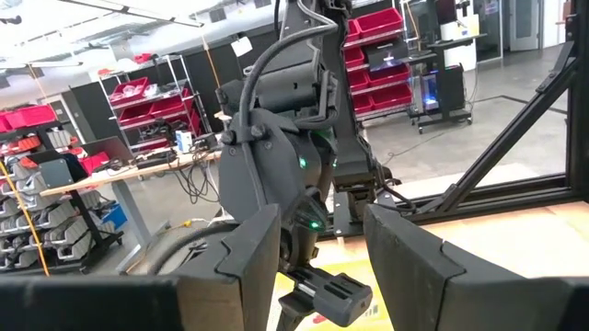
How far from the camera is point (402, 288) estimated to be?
7.7 centimetres

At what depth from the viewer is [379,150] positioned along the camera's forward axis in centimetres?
342.6

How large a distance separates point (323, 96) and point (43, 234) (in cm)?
294.9

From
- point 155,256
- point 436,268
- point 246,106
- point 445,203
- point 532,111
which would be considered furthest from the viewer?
point 155,256

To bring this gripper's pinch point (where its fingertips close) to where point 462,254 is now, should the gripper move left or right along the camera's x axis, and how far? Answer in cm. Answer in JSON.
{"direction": "right", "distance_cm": 2.7}

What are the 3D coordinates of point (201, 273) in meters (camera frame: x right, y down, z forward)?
(-0.019, 0.021, 0.060)

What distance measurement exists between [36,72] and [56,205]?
3.510 metres

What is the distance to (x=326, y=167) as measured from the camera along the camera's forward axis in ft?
0.865

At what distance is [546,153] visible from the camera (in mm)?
2366

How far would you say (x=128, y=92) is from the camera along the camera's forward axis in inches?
177.56

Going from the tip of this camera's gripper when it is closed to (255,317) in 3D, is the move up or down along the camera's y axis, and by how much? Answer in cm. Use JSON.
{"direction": "down", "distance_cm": 1.7}

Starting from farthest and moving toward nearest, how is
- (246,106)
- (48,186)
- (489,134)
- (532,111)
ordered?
1. (489,134)
2. (48,186)
3. (532,111)
4. (246,106)

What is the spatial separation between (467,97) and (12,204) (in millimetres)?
4923

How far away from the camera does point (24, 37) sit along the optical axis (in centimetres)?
423.5

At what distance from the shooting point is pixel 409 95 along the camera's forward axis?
3992 mm

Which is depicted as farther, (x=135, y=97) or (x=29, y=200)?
(x=135, y=97)

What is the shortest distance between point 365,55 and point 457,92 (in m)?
1.227

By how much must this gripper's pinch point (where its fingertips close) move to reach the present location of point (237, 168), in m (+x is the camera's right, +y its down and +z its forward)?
(-0.050, -0.019, 0.094)

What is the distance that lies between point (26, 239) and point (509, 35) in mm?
6673

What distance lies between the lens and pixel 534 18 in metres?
4.665

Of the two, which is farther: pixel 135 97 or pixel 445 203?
pixel 135 97

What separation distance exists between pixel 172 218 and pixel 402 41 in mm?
3427

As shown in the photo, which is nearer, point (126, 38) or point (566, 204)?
point (566, 204)

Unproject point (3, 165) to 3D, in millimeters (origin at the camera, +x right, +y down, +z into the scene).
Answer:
(-2126, -22, 2138)

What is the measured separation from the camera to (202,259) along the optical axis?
6.7 centimetres

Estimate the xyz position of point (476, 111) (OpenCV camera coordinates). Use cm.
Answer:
(235.1, -74.0, 387.6)

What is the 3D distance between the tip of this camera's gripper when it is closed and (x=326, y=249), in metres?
0.455
